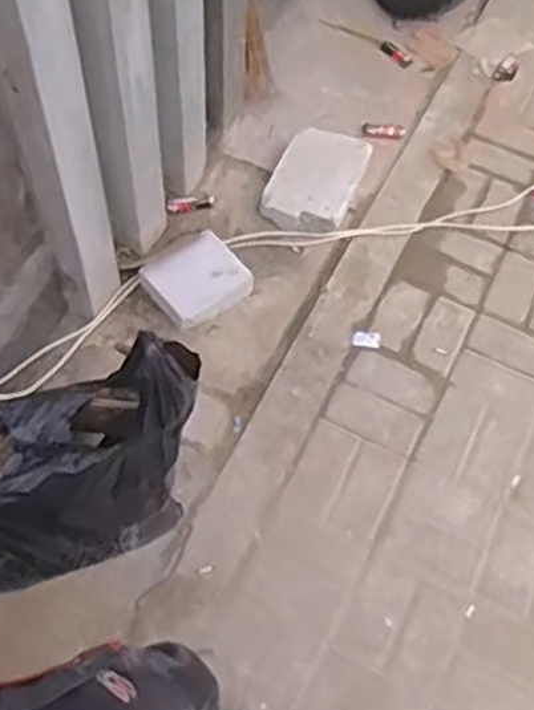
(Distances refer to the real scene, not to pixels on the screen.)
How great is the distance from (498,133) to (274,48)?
612 mm

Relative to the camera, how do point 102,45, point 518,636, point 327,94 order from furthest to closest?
point 327,94, point 518,636, point 102,45

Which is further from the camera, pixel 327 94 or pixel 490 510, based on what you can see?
pixel 327 94

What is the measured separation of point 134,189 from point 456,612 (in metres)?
1.034

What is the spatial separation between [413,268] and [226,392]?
0.519 meters

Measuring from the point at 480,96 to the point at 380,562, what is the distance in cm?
120.7

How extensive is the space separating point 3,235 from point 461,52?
52.02 inches

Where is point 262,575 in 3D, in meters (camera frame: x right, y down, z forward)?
(-0.009, 0.416, 1.467)

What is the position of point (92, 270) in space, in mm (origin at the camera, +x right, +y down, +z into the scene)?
(-358, -173, 1610)

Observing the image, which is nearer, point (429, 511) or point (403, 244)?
point (429, 511)

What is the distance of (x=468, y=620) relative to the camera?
145.1 centimetres

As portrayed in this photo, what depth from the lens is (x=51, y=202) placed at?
1459mm

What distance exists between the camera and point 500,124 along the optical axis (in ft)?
6.506

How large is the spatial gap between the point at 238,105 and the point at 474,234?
628 millimetres

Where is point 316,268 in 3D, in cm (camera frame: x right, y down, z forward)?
(11.1, -19.3, 178.9)

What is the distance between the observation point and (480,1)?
7.033 feet

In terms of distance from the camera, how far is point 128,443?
2.083ft

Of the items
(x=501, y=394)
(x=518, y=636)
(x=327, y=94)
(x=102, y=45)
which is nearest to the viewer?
(x=102, y=45)

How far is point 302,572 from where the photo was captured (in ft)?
4.856

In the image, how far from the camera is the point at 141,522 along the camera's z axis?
0.731 m

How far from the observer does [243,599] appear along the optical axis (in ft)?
4.728

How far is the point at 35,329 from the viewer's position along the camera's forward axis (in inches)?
62.11

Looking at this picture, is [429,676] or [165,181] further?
[165,181]
